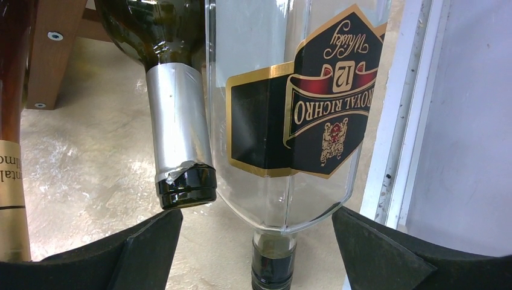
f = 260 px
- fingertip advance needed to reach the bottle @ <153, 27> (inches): 1.5
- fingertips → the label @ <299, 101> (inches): 3.0
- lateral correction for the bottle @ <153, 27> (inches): 1.8 left
